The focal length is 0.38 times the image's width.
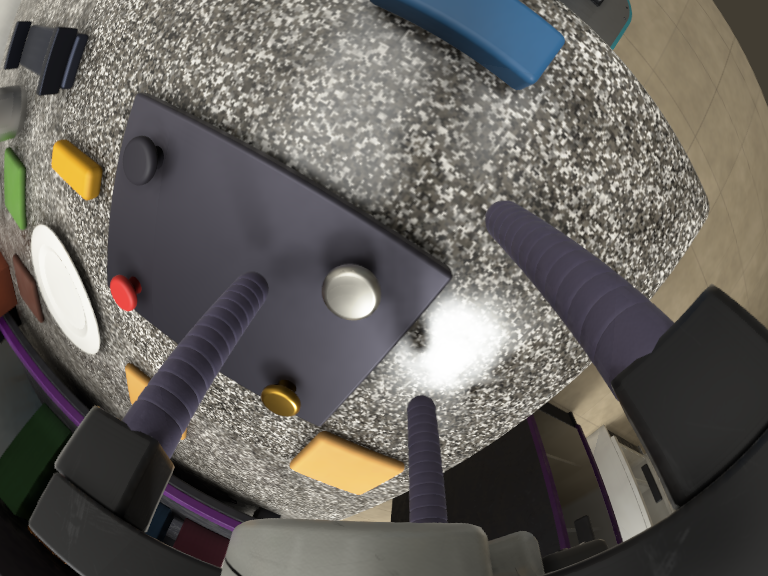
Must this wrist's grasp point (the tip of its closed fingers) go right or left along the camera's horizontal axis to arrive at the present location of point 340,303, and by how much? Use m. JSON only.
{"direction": "left", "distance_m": 0.023}

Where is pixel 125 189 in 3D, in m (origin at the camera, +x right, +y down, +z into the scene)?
(-0.168, -0.064, 0.132)

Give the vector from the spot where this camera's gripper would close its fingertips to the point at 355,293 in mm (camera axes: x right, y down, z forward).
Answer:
(-16, -9, -9)

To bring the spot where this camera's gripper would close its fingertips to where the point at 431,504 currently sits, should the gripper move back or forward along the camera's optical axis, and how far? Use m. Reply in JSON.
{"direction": "back", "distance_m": 0.037}

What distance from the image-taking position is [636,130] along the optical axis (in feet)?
0.348

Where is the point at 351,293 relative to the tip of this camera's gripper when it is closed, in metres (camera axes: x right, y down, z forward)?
(-0.018, -0.009, -0.009)

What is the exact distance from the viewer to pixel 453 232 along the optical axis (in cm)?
14.7

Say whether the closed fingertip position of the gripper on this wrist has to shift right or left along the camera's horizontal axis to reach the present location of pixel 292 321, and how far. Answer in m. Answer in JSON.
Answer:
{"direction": "left", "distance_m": 0.056}

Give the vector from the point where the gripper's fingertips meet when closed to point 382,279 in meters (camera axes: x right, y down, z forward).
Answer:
(-0.004, -0.015, 0.007)

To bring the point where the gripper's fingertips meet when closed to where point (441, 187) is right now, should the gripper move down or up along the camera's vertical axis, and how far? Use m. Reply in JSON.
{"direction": "up", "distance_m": 0.060}

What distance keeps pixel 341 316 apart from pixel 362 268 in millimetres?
26

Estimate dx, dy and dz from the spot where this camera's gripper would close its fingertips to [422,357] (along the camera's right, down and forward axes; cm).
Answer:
(2.2, 3.4, 4.5)

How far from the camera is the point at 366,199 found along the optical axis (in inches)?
5.63

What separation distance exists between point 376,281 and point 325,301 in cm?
2.6

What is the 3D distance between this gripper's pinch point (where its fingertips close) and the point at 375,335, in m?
0.029

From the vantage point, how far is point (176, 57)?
0.106 meters

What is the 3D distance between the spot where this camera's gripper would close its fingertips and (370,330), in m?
0.027

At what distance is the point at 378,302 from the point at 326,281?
2.5 cm

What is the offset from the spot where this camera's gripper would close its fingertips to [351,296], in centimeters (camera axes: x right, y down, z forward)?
(-1.8, -0.7, -0.8)

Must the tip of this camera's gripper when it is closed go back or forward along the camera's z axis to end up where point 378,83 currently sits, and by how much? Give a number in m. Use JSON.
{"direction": "back", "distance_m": 0.025}
